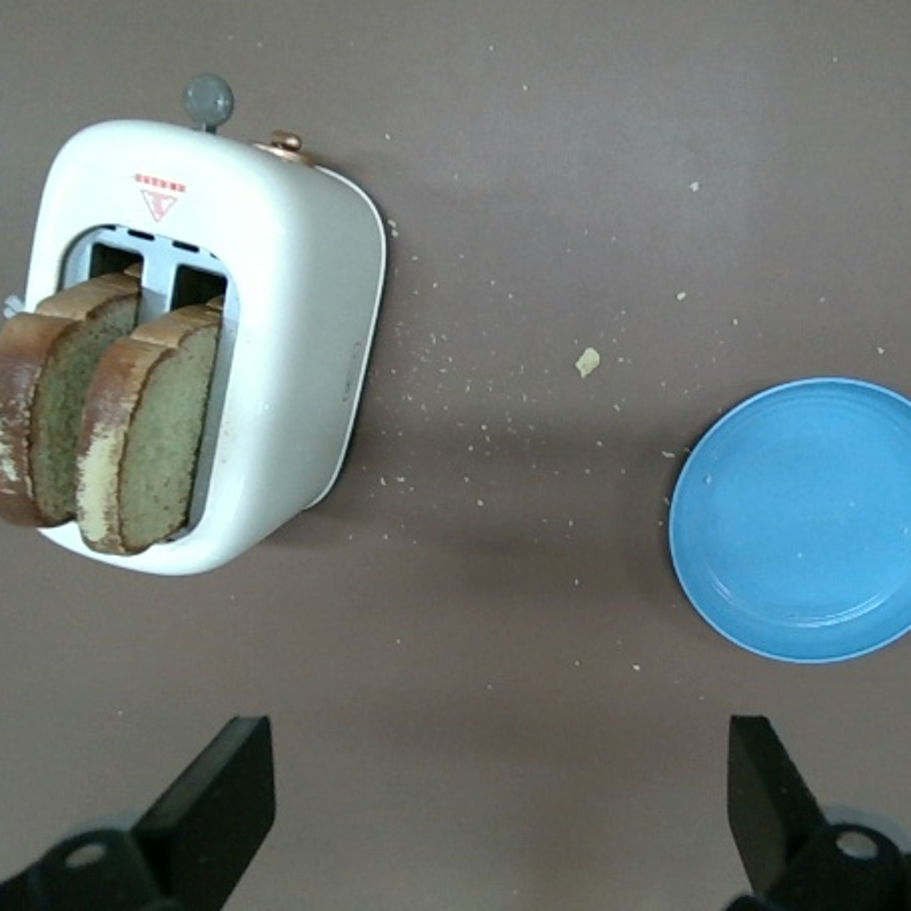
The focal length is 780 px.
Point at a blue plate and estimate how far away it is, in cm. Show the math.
Location: (822, 502)
Edge pixels: (757, 395), (882, 645)
Size in the image = sqrt((882 - 757)**2 + (645 - 395)**2) = 280 px
Actual size ~ 19.4 cm
Distance from the camera = focal length * actual size / size in the image = 780 * 19.4 / 280 = 54.0 cm
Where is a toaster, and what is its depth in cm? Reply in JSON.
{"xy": [240, 226], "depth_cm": 35.4}
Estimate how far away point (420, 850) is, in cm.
60.4
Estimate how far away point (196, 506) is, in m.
0.384
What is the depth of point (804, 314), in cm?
50.6
